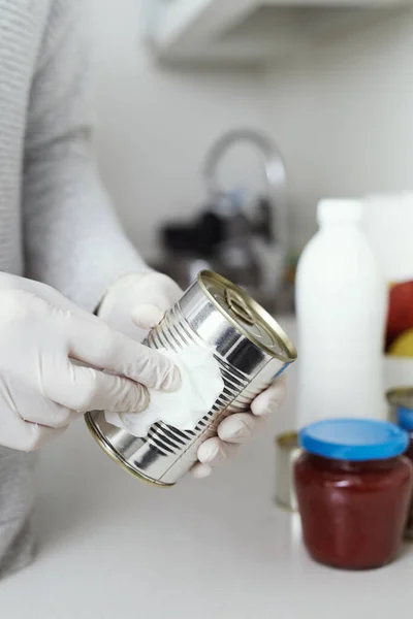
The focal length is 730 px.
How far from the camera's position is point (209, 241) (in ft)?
6.11

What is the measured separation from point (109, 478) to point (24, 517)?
0.19 m

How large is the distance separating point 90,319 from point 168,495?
276 mm

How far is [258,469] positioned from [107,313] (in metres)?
0.25

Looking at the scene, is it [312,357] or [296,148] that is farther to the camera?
[296,148]

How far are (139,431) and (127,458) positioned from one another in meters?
0.02

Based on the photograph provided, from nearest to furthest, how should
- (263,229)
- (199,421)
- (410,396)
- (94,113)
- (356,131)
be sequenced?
(199,421), (410,396), (94,113), (356,131), (263,229)

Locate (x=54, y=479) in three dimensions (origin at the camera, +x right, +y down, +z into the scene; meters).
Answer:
(-0.15, 0.17, 0.74)

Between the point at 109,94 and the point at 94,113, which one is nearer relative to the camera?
the point at 94,113

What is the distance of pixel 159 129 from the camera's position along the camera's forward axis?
2.04 meters

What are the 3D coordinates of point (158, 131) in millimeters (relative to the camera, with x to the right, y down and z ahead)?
(-134, -498, 2041)

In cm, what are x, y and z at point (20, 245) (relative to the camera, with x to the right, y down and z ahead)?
(-17, -6, 68)

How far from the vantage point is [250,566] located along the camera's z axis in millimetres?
561

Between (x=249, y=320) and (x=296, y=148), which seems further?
(x=296, y=148)

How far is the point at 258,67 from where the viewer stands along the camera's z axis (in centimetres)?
212

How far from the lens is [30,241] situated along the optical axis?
75cm

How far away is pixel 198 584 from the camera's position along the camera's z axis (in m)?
0.53

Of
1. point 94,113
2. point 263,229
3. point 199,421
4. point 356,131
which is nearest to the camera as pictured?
point 199,421

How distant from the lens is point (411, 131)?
1385mm

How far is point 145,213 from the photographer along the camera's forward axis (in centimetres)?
206

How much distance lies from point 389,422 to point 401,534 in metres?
0.09

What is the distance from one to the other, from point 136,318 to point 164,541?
190mm

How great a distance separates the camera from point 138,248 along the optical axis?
2.07 metres
